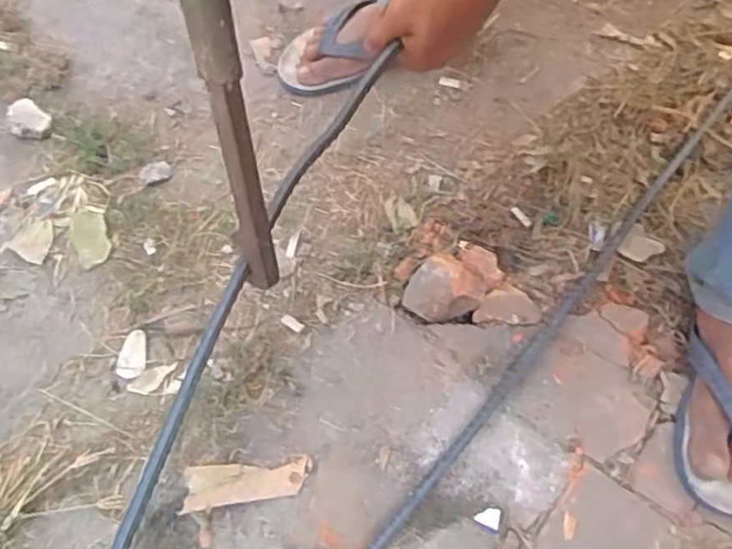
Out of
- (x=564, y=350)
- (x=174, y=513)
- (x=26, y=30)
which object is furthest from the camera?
(x=26, y=30)

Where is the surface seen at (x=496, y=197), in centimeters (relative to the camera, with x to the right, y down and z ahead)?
(14.6, -8.7, 73.9)

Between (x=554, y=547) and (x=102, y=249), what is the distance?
545mm

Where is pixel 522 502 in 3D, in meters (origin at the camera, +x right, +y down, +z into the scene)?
(0.136, 0.199, 0.571)

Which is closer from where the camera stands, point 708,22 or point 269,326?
point 269,326

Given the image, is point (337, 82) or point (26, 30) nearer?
point (337, 82)

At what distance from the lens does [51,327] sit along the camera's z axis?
2.230 ft

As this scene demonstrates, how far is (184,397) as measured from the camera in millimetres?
431

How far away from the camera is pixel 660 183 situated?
2.395 feet

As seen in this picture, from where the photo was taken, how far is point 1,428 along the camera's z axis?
2.048 feet

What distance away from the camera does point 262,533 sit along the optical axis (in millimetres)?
572

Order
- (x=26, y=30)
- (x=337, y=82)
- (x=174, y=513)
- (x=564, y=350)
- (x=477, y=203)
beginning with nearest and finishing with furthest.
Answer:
(x=174, y=513) → (x=564, y=350) → (x=477, y=203) → (x=337, y=82) → (x=26, y=30)

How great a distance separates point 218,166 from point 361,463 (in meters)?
0.391

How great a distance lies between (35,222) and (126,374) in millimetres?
233

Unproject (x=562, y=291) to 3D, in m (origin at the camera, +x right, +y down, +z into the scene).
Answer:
(0.203, 0.018, 0.683)

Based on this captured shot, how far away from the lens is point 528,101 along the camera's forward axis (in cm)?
81.0

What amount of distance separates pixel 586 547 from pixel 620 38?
630mm

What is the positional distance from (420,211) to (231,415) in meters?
0.298

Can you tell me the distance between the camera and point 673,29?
856 mm

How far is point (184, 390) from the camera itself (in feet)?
1.415

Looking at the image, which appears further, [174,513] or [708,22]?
[708,22]

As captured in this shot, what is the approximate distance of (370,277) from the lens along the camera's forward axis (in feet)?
2.237

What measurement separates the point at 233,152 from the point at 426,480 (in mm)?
337
